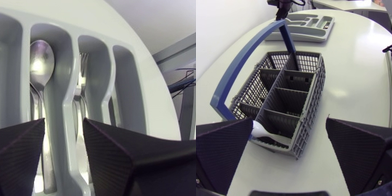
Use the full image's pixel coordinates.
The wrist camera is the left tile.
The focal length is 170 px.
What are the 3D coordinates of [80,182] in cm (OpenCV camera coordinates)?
(-1.6, 9.9, 17.4)

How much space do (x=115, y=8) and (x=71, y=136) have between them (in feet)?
1.657

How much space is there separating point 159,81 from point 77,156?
1.129 feet

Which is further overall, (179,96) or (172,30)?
(179,96)

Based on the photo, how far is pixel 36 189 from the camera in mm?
172

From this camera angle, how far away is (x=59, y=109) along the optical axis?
206 mm

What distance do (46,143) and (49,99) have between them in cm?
5.9

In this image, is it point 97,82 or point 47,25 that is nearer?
point 47,25

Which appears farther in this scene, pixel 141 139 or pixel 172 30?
pixel 172 30

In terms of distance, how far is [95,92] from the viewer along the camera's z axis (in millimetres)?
252

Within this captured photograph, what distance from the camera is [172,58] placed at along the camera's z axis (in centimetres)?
46.1

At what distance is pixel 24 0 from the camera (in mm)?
229

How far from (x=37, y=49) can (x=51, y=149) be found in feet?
0.427

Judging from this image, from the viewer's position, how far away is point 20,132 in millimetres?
66

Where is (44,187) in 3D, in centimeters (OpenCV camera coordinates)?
(-6.1, 11.6, 18.0)

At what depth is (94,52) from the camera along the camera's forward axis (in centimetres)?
24.9

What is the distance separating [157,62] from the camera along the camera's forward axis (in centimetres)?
50.3
